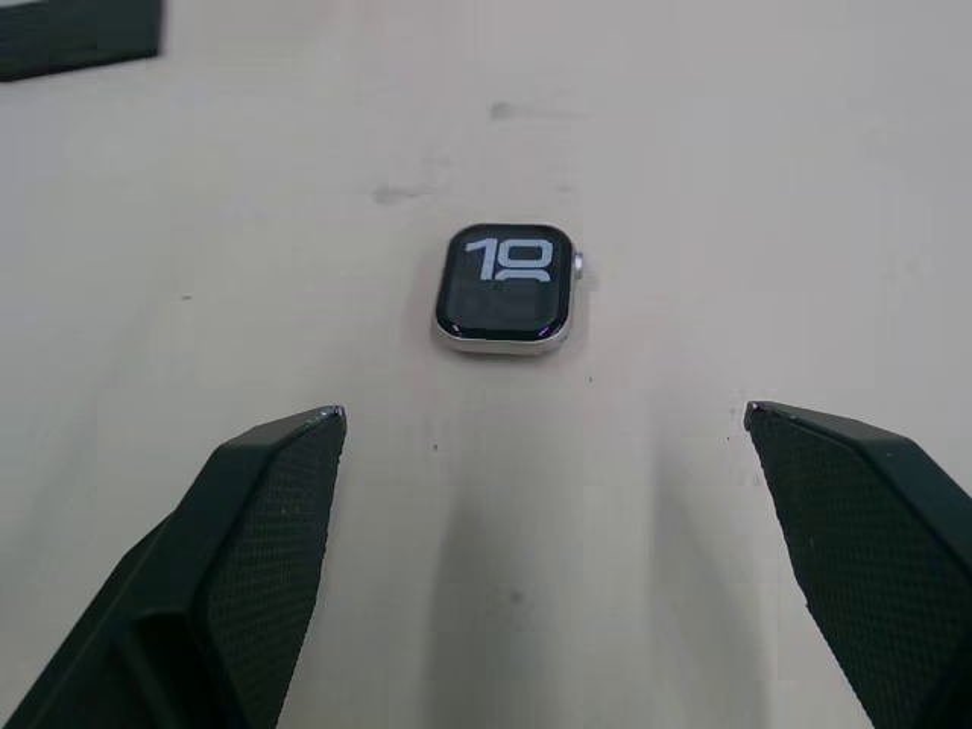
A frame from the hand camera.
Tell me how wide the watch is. Roughly 3.5 cm.
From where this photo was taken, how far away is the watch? I'd estimate 15.7 cm.
